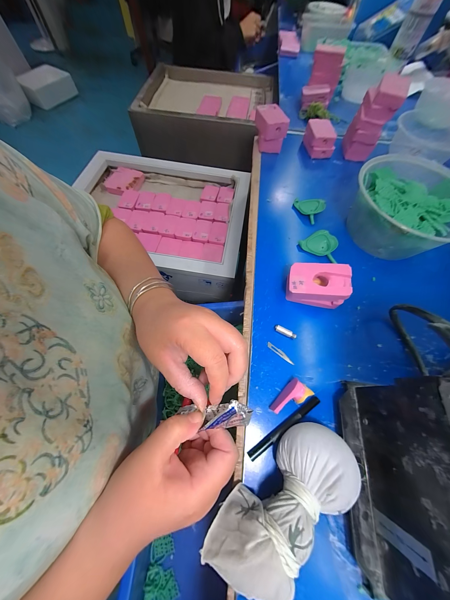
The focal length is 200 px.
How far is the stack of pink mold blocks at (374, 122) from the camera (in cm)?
38.1
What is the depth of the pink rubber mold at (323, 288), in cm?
26.3
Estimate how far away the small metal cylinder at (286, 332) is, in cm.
25.4
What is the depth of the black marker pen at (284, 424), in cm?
20.9
